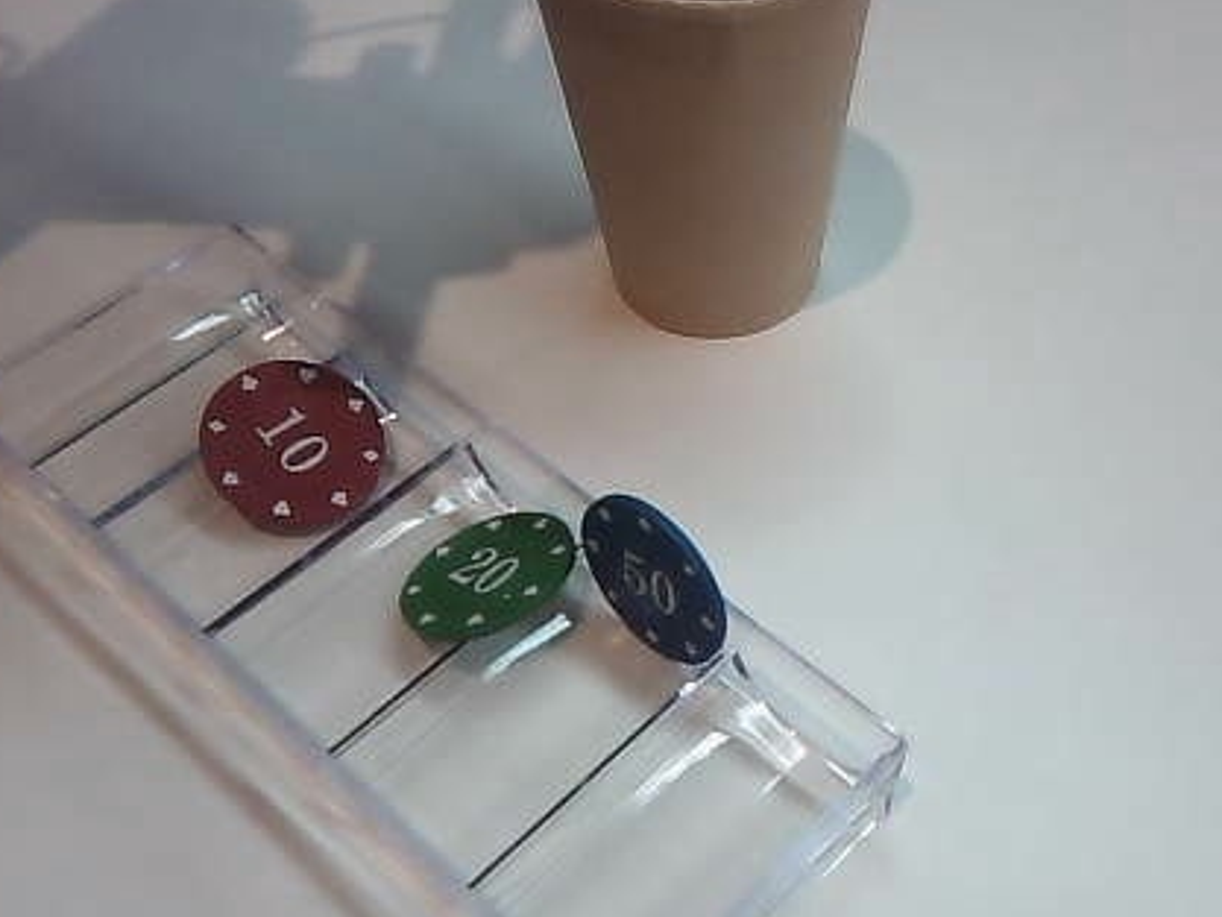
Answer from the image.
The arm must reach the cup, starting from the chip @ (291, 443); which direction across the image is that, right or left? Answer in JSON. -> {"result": "right"}
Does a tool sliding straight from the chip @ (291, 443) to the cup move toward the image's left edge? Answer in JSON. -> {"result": "no"}
